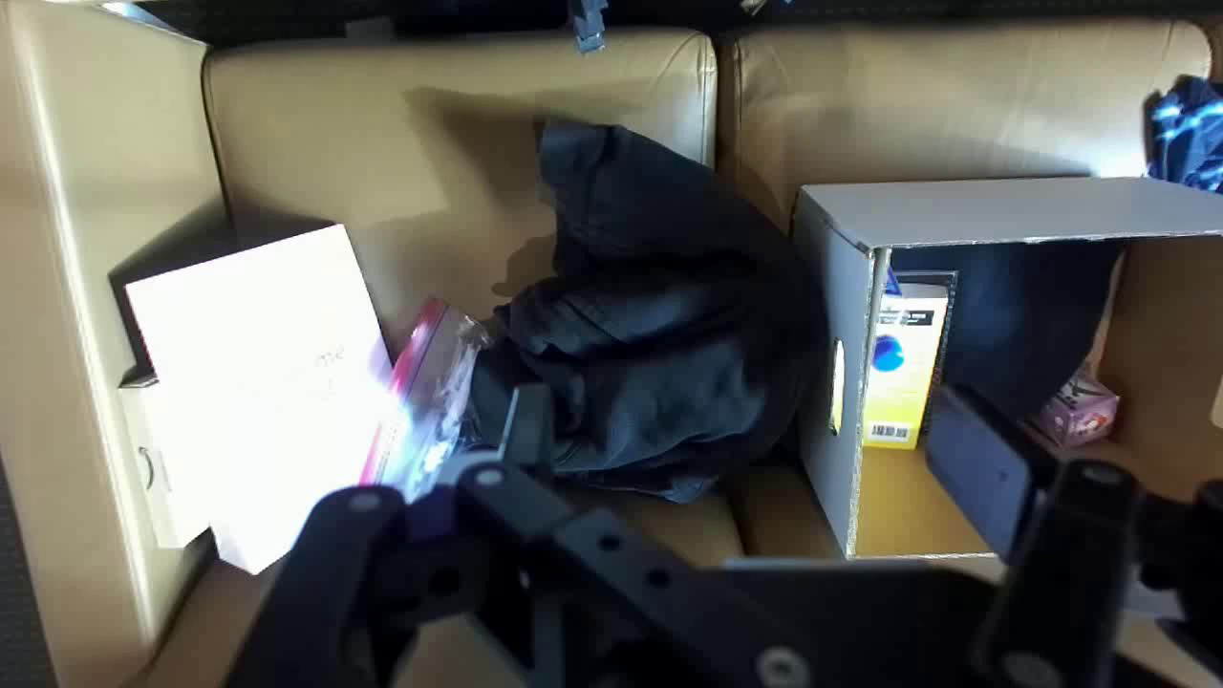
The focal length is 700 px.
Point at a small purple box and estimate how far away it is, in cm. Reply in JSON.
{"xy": [1076, 417], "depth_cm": 101.1}
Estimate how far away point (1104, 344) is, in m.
1.041
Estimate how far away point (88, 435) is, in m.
0.640
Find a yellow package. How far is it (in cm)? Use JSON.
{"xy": [923, 309], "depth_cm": 88.1}
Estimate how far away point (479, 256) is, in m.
0.852
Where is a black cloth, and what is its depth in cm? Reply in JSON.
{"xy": [664, 335], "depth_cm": 74.0}
